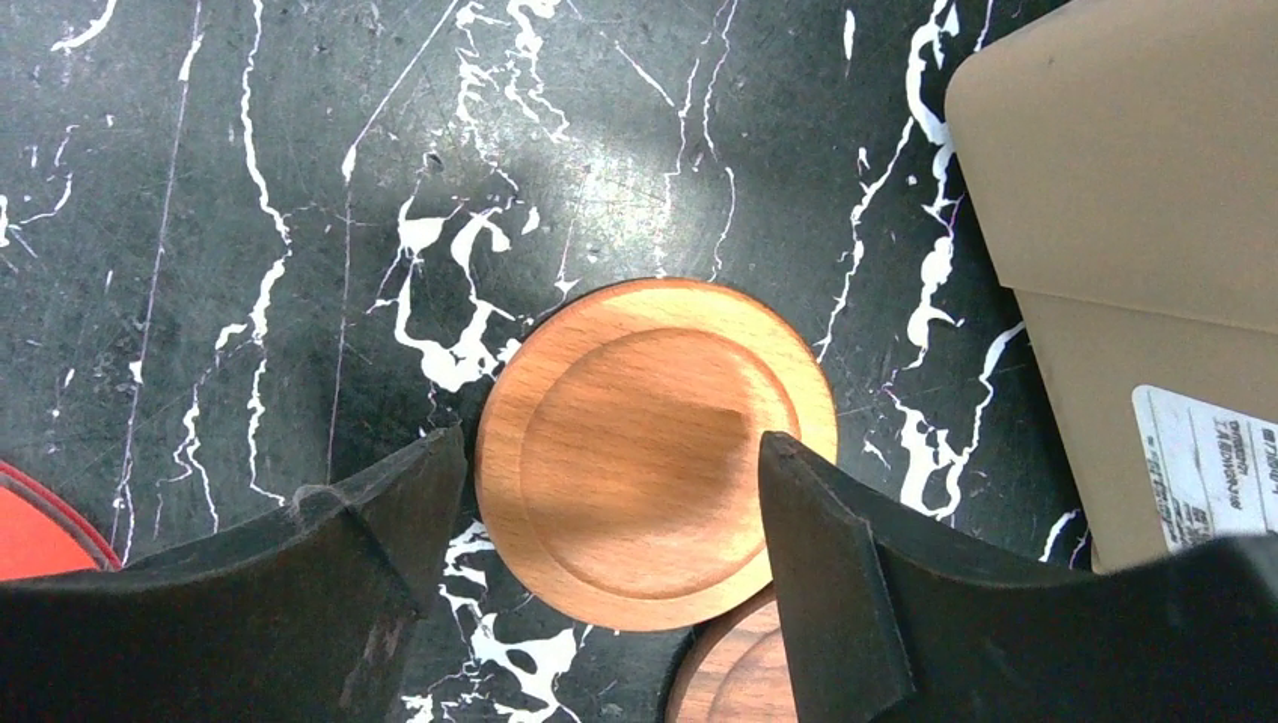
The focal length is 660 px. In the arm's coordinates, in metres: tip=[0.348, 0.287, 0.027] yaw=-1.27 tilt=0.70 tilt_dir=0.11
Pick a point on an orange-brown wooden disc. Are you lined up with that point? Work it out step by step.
Orange-brown wooden disc: at (656, 452)
Spot straight below the gripper: (602, 438)
Gap right in the picture ≈ 0.012 m
Gap up in the picture ≈ -0.004 m
Picture right, in the arm's axes = (cos(yaw), sin(yaw)) = (cos(-1.27), sin(-1.27)) = (0.296, -0.955)
Picture up, in the arm's axes = (-sin(yaw), cos(yaw)) = (0.955, 0.296)
Move = gap right × picture right + gap up × picture up = 0.012 × (0.296, -0.955) + (-0.004) × (0.955, 0.296) = (0.000, -0.013) m
New position = tip + move = (0.348, 0.287) + (0.000, -0.013) = (0.348, 0.274) m
Length of the move = √(0.000² + (-0.013)²) = 0.013 m
Lined up (within 0.02 m)? 0.013 < 0.02, so yes
